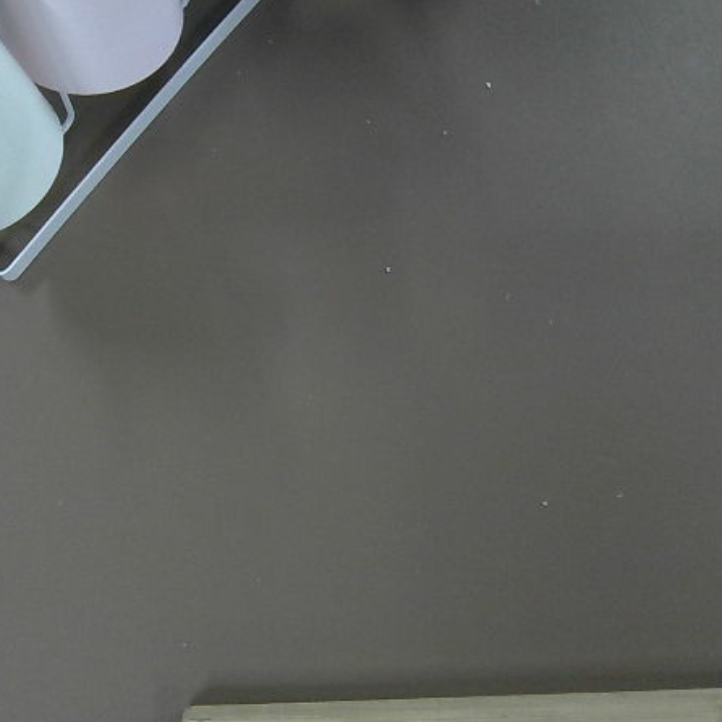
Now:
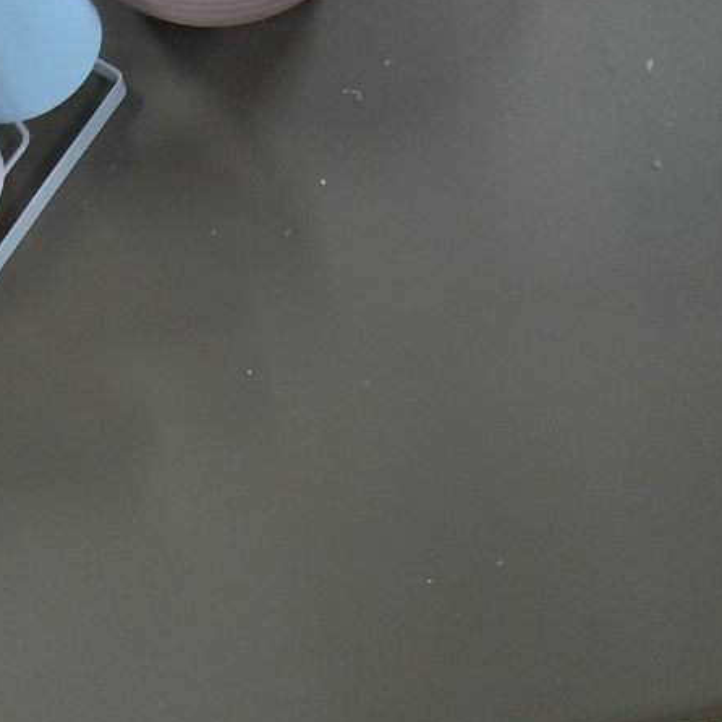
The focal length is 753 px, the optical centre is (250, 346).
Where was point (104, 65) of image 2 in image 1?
out of view
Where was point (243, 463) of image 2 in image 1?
[369, 359]
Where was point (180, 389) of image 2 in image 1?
[314, 276]
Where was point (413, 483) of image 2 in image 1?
[540, 403]
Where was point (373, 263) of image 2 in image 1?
[528, 175]
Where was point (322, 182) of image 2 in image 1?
[488, 85]
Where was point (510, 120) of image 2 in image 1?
[693, 47]
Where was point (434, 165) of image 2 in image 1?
[606, 83]
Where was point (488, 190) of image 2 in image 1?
[659, 116]
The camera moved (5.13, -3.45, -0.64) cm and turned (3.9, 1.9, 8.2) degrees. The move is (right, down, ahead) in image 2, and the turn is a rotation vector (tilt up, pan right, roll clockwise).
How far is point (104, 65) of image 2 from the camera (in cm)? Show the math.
Match in image 1: out of view, so can't triangulate
Depth ≈ 40.6 cm
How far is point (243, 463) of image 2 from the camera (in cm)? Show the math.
Match in image 1: (369, 359)
Lens distortion: small
Corrected for the turn = (369, 359) rotated by (-3.9, -1.9, -8.2) degrees = (348, 395)
Parallax in x = 348 − 243 = 105 px
Pixels from centre = 348 − 250 = 98 px
Depth = (focal length × move right − pixels from centre × move ahead) / parallax = (753 × 5.13 − 98 × (-0.64)) / 105 = (3862.89 − (-62.72)) / 105 = 3925.61 / 105 = 37.4 cm
